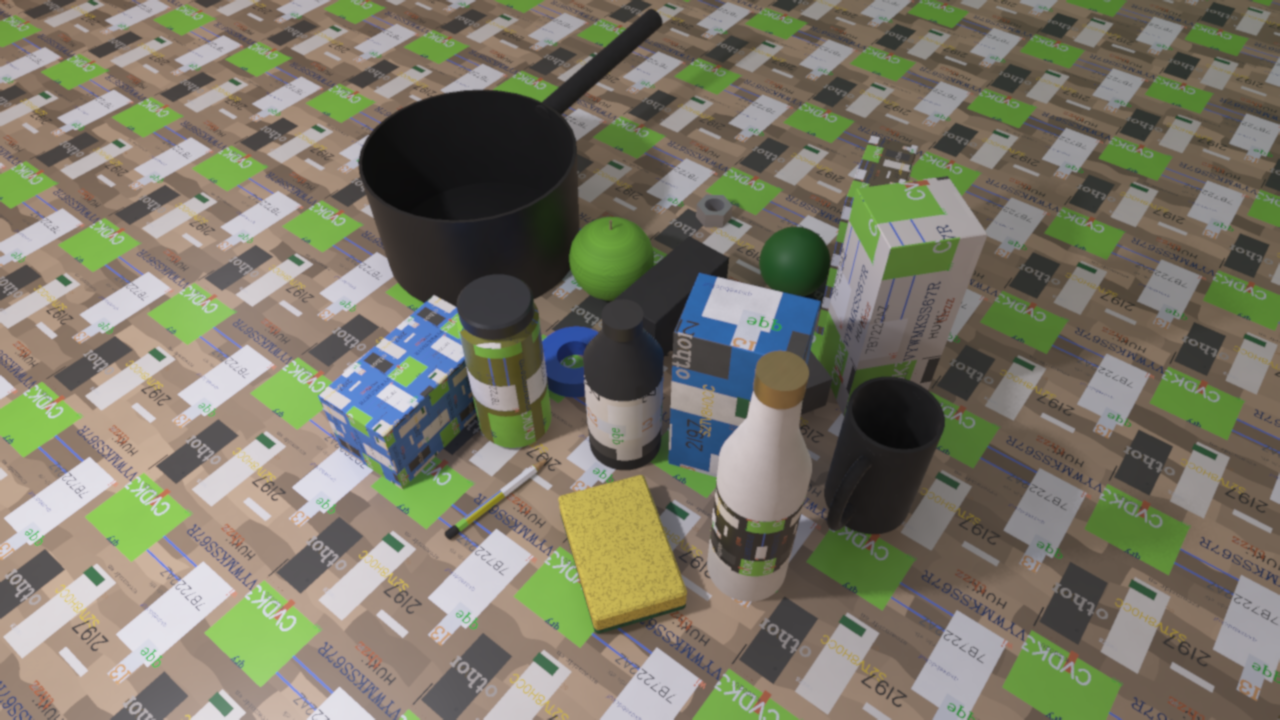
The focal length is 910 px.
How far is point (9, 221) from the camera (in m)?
0.952
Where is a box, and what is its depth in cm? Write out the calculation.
Location: (404, 395)
Edge pixels: (372, 348), (451, 439)
Span in pixels = sqrt((451 - 372)^2 + (439 - 348)^2) = 121 px
Actual span: about 9.9 cm
Depth = focal length * actual span / span in pixels = 910 * 9.9 / 121 = 74.5 cm
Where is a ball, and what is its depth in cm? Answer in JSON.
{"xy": [795, 261], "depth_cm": 83.0}
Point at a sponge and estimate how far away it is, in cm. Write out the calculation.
Location: (621, 554)
Edge pixels: (603, 484), (643, 620)
Span in pixels = sqrt((643 - 603)^2 + (620 - 484)^2) = 142 px
Actual span: about 11.0 cm
Depth = focal length * actual span / span in pixels = 910 * 11.0 / 142 = 70.5 cm
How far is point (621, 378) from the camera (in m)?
0.666
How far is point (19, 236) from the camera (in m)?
0.937
